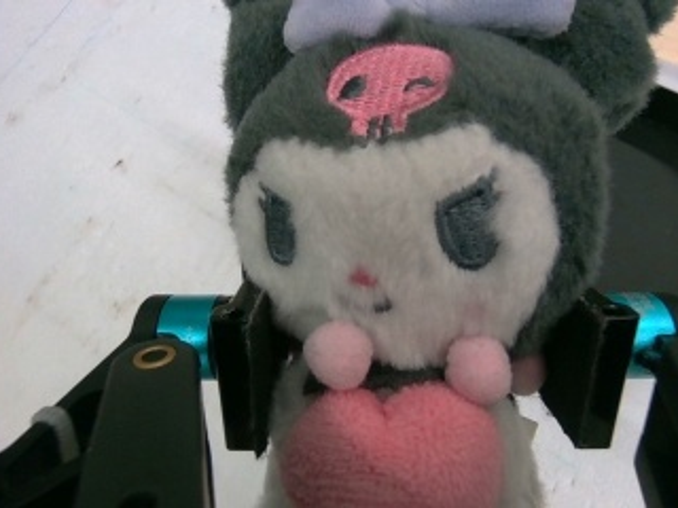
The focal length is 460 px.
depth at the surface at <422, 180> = 59 millimetres
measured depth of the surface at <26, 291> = 340 millimetres
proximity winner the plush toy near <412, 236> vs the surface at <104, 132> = the plush toy near <412, 236>
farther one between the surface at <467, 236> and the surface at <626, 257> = the surface at <626, 257>
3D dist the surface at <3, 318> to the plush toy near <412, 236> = 378 millimetres
